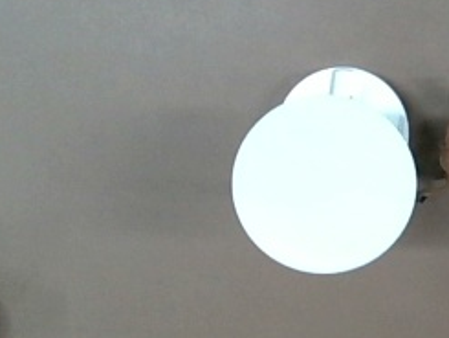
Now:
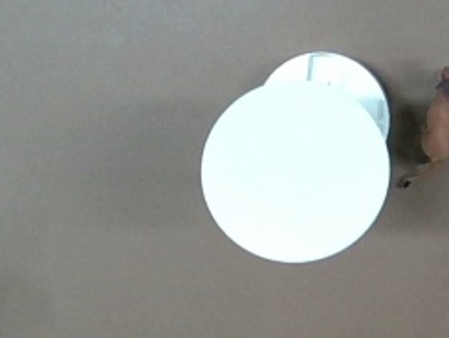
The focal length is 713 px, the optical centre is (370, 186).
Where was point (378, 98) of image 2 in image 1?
[400, 113]
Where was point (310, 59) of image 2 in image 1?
[333, 73]
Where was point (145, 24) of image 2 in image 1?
[171, 34]
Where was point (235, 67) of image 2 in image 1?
[258, 78]
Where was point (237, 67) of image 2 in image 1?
[259, 78]
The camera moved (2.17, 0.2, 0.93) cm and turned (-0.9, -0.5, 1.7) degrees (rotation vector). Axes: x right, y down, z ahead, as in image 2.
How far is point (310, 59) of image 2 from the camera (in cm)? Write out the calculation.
Match in image 1: (333, 73)
Lens distortion: small
Without the rotation = (333, 73) rotated by (0.9, 0.5, -1.7) degrees = (336, 63)
Disparity in x = 336 − 310 = 26 px
Pixels from centre = 336 − 370 = -34 px
Depth = (focal length × move right − pixels from centre × move ahead) / disparity = (713 × 2.17 − (-34) × 0.93) / 26 = (1547.21 − (-31.62)) / 26 = 1578.83 / 26 = 60.7 cm
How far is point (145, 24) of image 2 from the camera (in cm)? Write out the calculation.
Match in image 1: (171, 34)
Lens distortion: small
Without the rotation = (171, 34) rotated by (0.9, 0.5, -1.7) degrees = (172, 29)
Disparity in x = 172 − 145 = 27 px
Pixels from centre = 172 − 370 = -198 px
Depth = (focal length × move right − pixels from centre × move ahead) / disparity = (713 × 2.17 − (-198) × 0.93) / 27 = (1547.21 − (-184.14)) / 27 = 1731.35 / 27 = 64.1 cm
